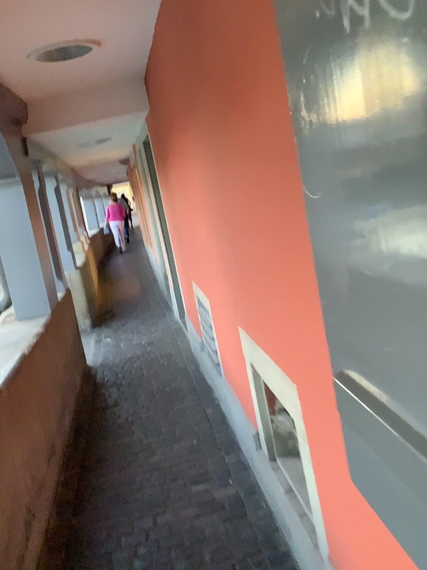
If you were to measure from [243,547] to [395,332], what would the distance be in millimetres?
1903

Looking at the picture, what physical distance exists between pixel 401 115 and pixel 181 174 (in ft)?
8.12

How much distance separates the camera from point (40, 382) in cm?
347

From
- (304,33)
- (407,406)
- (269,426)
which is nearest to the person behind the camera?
(407,406)

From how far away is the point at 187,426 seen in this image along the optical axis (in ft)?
12.2

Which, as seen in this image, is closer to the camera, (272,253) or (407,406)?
(407,406)

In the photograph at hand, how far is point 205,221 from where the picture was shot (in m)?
2.85

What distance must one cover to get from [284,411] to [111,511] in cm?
105

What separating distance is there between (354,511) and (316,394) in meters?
0.34

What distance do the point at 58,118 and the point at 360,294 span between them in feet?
14.1

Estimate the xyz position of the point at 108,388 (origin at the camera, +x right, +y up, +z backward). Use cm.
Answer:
(-80, -79, -473)

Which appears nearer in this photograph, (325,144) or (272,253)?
(325,144)

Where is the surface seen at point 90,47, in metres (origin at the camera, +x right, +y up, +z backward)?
(-0.64, 1.24, -3.25)

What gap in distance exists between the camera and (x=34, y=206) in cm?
436

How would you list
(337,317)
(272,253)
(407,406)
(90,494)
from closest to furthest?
1. (407,406)
2. (337,317)
3. (272,253)
4. (90,494)

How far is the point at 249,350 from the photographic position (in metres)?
2.46

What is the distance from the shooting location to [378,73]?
2.13 ft

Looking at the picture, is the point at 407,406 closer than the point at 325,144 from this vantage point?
Yes

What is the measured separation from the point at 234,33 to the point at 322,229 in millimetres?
756

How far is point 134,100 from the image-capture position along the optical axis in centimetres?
478

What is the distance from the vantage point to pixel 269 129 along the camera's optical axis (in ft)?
4.26

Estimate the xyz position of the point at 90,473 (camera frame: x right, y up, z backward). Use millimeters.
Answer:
(-663, -1017, -3355)

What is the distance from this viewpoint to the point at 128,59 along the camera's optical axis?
367 centimetres
